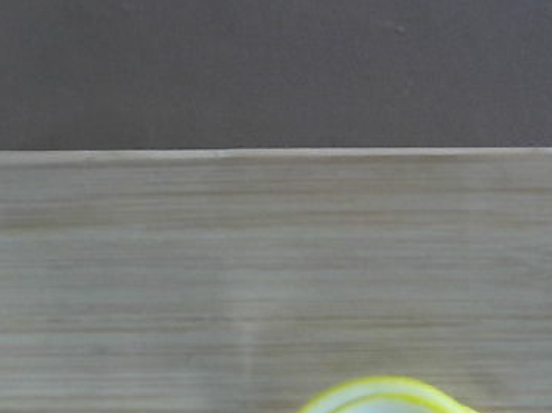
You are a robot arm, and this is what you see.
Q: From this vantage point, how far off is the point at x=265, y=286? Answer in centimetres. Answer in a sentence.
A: The camera is 18.9 centimetres from the point at x=265, y=286.
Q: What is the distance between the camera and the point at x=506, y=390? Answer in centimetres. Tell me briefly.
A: Estimated at 18.6 centimetres.
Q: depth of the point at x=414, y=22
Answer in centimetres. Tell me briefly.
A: 19.7 centimetres, roughly.
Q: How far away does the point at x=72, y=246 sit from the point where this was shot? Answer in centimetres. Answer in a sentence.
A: The camera is 19.2 centimetres from the point at x=72, y=246.
